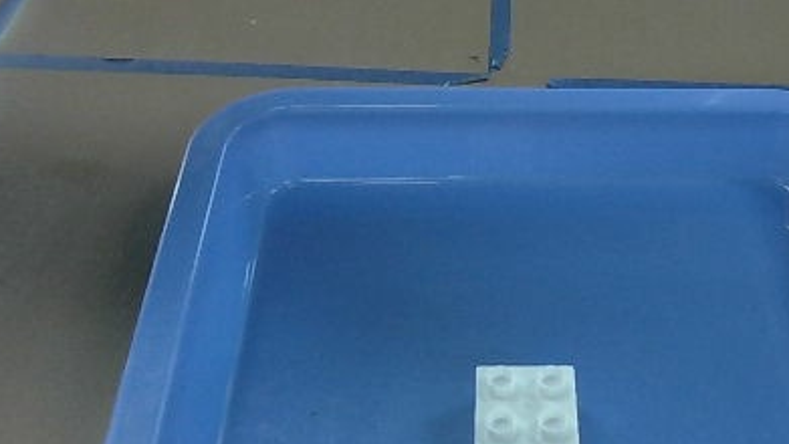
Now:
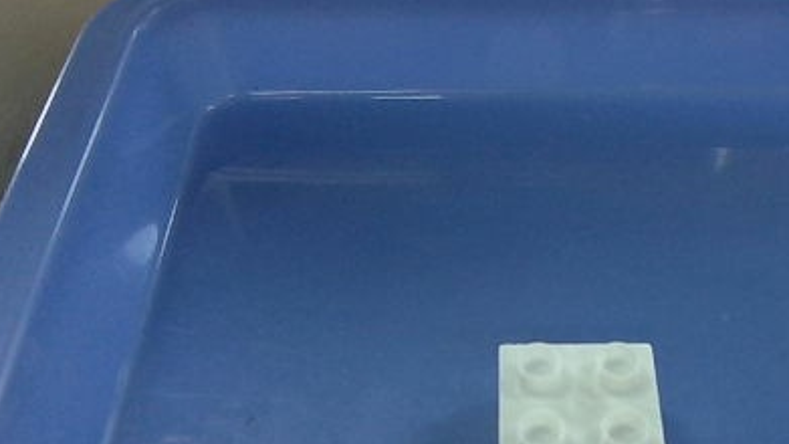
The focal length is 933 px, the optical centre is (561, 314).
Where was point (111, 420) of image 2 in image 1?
[223, 413]
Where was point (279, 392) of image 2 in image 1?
[331, 395]
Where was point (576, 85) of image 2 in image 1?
[535, 174]
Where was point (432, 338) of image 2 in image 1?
[432, 359]
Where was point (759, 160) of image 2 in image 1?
[664, 231]
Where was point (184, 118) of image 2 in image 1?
[256, 199]
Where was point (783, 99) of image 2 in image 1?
[685, 184]
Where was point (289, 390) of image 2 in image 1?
[338, 394]
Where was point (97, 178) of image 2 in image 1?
[208, 251]
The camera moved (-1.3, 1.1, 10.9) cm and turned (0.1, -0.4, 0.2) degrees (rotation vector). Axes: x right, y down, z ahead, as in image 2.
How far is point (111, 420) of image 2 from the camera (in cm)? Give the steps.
Same point in image 1: (223, 413)
Lens distortion: small
With the camera's turn undone = (223, 413) rotated by (-0.1, 0.4, -0.2) degrees = (231, 416)
Shift in x = 231 - 111 = 120 px
Pixels from centre = 231 - 561 = -330 px
Depth = (focal length · move right - pixels from centre · move ahead) / shift = (933 · (-1.3) - (-330) · 10.9) / 120 = (-1212.9 - (-3597)) / 120 = 2384.1 / 120 = 19.9 cm
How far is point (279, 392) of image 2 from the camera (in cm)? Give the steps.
Same point in image 1: (331, 395)
Lens distortion: small
With the camera's turn undone = (331, 395) rotated by (-0.1, 0.4, -0.2) degrees = (338, 397)
Shift in x = 338 - 279 = 59 px
Pixels from centre = 338 - 561 = -223 px
Depth = (focal length · move right - pixels from centre · move ahead) / shift = (933 · (-1.3) - (-223) · 10.9) / 59 = (-1212.9 - (-2430.7)) / 59 = 1217.8 / 59 = 20.6 cm
